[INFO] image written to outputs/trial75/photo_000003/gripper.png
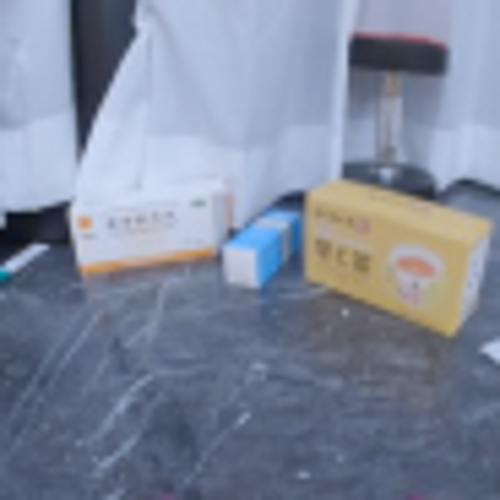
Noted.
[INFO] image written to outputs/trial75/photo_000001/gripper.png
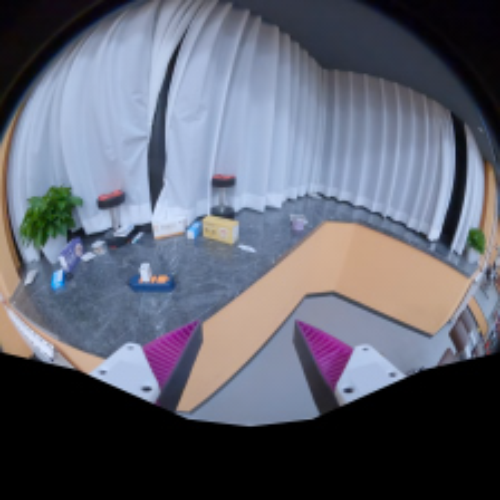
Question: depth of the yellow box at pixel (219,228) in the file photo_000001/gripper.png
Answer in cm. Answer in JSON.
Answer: {"result_cm": 93.5}

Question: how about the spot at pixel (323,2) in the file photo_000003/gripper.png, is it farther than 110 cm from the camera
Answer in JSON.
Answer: {"result": false}

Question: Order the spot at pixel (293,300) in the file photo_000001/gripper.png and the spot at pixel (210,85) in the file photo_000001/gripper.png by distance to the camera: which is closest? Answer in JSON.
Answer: {"result": "spot at pixel (210,85) in the file photo_000001/gripper.png"}

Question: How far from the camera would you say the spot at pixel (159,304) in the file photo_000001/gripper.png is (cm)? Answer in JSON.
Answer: {"result_cm": 57.6}

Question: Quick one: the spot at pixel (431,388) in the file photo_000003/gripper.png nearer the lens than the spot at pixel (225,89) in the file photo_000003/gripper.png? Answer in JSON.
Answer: {"result": true}

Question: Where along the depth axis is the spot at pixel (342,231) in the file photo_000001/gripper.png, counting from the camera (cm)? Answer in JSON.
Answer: {"result_cm": 153.3}

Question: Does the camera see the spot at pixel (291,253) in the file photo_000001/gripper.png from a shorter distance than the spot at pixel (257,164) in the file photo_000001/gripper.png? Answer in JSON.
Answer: {"result": true}

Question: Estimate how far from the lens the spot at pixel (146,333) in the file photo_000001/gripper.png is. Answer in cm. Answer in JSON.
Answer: {"result_cm": 46.8}

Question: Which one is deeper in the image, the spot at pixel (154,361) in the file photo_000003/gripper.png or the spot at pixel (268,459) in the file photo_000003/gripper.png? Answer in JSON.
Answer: {"result": "spot at pixel (154,361) in the file photo_000003/gripper.png"}

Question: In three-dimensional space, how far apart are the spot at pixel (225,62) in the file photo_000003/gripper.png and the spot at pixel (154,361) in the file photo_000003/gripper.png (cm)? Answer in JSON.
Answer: {"result_cm": 33.4}

